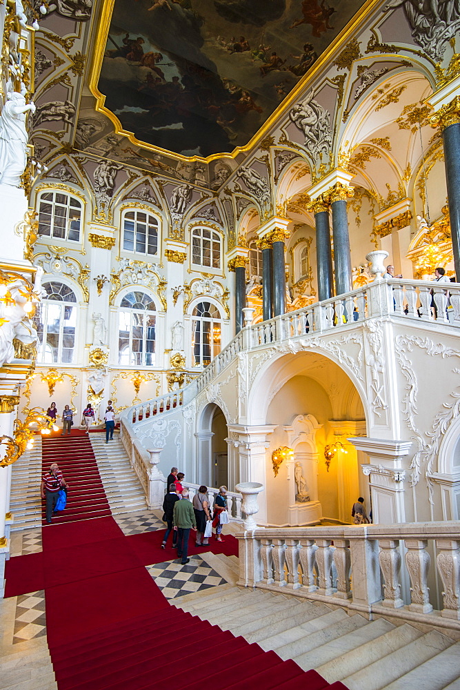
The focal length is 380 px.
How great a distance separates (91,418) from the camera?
565 inches

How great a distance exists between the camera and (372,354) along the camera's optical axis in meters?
7.68

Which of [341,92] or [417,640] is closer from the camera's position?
[417,640]

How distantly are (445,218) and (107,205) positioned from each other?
45.0 feet

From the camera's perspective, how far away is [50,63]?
11586 mm

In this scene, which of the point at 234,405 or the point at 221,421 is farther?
the point at 221,421

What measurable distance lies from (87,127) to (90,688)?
16.9m

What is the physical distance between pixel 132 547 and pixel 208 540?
4.87ft

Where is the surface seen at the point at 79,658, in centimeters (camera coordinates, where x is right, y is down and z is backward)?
(-140, 291, -355)

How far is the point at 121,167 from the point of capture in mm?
17203

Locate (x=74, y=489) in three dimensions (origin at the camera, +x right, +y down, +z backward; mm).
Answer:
(-4174, 3886, -10281)

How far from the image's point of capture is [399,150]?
13.8 m

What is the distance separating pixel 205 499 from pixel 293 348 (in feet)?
14.6

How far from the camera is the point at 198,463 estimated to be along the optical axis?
1436 cm

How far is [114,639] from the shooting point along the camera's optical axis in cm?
407

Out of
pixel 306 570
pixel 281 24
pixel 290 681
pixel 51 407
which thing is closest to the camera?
pixel 290 681

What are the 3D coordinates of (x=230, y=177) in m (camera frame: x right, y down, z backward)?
(0.03, -7.64, -17.47)

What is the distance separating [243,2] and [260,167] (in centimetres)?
590

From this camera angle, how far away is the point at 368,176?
1495 cm

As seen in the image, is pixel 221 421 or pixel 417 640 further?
pixel 221 421

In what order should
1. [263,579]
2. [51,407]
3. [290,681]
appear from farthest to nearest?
[51,407], [263,579], [290,681]

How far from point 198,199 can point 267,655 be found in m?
18.9

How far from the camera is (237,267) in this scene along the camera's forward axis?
19.2 m
